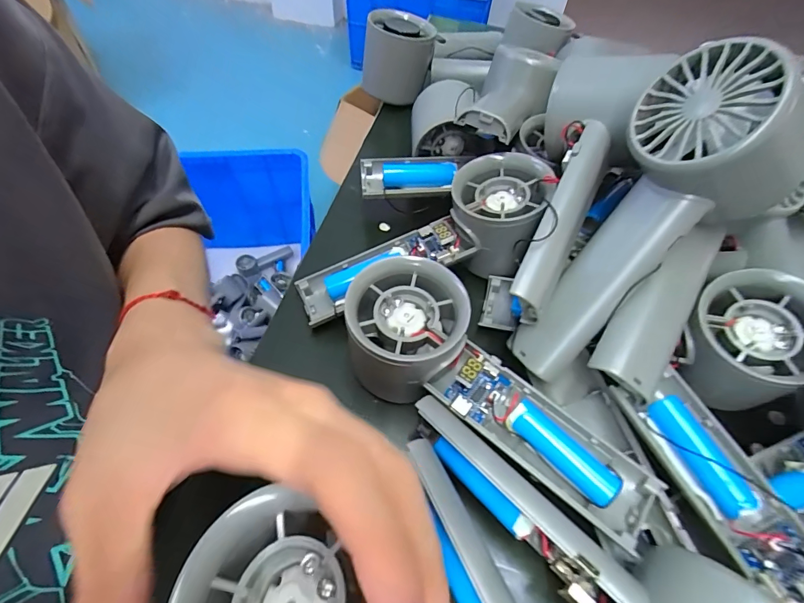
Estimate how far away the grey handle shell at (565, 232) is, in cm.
20.9
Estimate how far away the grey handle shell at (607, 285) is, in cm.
19.9
